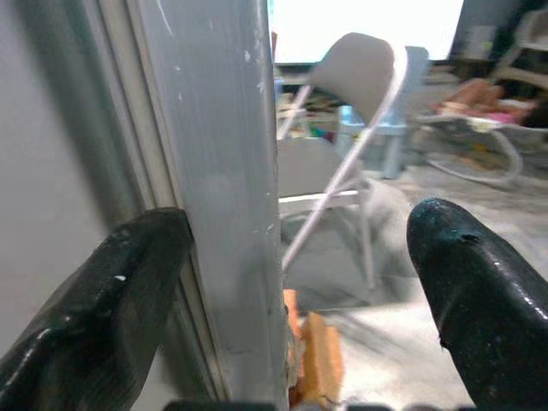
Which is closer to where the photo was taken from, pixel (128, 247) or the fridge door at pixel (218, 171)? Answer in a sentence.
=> Between pixel (128, 247) and the fridge door at pixel (218, 171), the one closer to the camera is pixel (128, 247).
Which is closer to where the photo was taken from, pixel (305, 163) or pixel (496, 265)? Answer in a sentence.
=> Between pixel (305, 163) and pixel (496, 265), the one closer to the camera is pixel (496, 265).
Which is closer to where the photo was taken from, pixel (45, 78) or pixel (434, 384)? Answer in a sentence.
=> Between pixel (45, 78) and pixel (434, 384), the one closer to the camera is pixel (45, 78).
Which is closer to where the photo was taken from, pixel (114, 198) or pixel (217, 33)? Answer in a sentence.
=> Between pixel (114, 198) and pixel (217, 33), the one closer to the camera is pixel (217, 33).
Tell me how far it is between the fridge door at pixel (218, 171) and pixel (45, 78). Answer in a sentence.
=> The direct distance between the fridge door at pixel (218, 171) and pixel (45, 78) works out to 0.04 m.
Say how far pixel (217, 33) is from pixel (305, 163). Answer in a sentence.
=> The vector from pixel (217, 33) to pixel (305, 163) has a length of 0.89 m.
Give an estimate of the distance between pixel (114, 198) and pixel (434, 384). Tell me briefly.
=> Straight-line distance, pixel (114, 198) to pixel (434, 384): 0.97 m.
